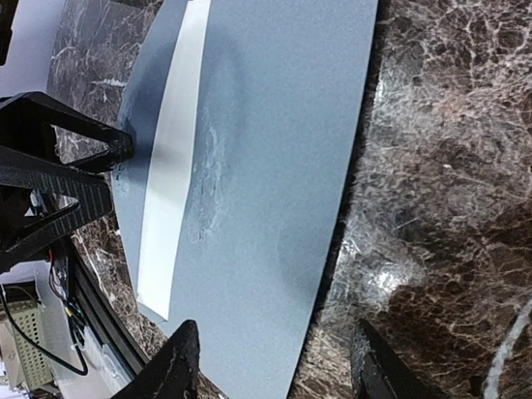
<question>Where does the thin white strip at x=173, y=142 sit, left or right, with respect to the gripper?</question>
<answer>Hmm, left.</answer>
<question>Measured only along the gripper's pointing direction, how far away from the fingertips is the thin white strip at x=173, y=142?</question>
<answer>10.3 centimetres forward.</answer>
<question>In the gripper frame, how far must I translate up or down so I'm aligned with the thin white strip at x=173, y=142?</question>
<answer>Shift 2.3 centimetres up.</answer>
